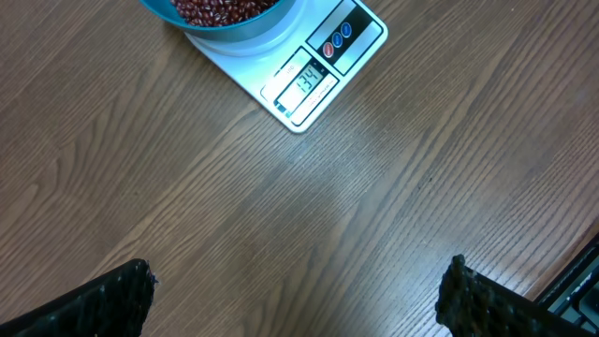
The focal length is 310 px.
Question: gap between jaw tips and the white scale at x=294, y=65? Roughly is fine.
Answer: roughly 266 mm

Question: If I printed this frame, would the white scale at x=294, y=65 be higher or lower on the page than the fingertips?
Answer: higher

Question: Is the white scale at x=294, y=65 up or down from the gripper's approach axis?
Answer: up

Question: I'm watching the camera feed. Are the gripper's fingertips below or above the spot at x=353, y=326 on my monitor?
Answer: above

